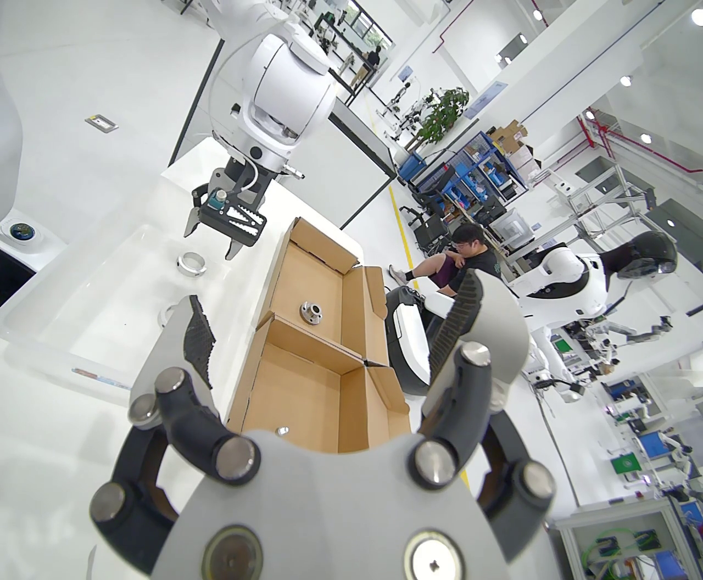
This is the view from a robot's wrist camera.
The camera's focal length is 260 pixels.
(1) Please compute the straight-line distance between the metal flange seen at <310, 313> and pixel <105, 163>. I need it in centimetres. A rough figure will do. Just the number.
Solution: 147
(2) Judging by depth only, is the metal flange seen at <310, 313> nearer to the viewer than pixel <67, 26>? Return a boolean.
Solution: true
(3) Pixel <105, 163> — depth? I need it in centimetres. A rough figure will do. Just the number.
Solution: 130
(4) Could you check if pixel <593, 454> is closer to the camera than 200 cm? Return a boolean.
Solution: false
